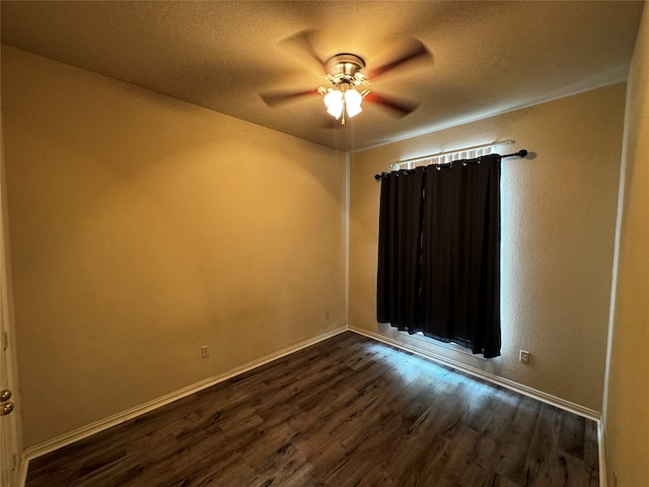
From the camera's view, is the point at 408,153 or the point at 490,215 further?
the point at 408,153

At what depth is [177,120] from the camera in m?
2.25

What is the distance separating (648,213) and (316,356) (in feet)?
9.12

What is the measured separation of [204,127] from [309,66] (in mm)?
1159

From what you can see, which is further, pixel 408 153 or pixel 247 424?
pixel 408 153

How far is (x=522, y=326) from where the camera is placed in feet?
7.79

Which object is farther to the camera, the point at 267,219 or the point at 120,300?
the point at 267,219

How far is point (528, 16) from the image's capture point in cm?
132

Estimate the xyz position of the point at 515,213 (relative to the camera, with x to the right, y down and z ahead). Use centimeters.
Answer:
(168, -26, 239)

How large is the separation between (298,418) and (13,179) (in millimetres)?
2434

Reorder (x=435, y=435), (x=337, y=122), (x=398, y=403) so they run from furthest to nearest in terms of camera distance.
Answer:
(x=337, y=122)
(x=398, y=403)
(x=435, y=435)

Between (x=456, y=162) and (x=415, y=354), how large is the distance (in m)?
2.12

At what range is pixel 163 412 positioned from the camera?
2.14 m

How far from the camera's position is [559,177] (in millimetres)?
2158

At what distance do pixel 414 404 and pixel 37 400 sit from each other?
265 cm

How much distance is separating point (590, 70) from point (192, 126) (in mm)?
2916

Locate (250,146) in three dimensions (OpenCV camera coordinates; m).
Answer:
(-0.74, -0.97, 2.72)

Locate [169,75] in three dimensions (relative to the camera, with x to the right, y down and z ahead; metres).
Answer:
(-1.08, -1.17, 1.90)

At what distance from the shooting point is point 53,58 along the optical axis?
171 cm

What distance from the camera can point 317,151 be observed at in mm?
3375

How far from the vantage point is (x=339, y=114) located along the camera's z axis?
1.78m

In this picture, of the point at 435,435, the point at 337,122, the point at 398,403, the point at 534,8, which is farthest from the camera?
the point at 337,122

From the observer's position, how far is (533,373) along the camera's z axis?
233cm
